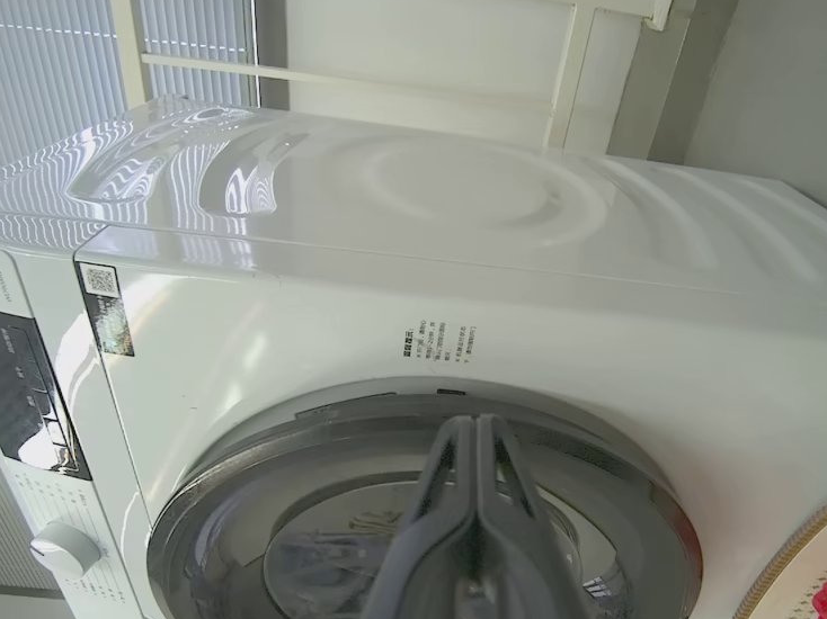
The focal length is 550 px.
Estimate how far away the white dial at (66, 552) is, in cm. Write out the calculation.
Physical span: about 5.4 cm
Edge pixels: (42, 528), (85, 571)
Apparent span = sqrt((85 - 42)^2 + (571 - 528)^2) = 61 px
Distance = focal length * physical span / apparent span = 550 * 5.4 / 61 = 48.7 cm
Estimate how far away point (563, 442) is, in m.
0.377
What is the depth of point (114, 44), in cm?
102.9
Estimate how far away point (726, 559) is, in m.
0.504
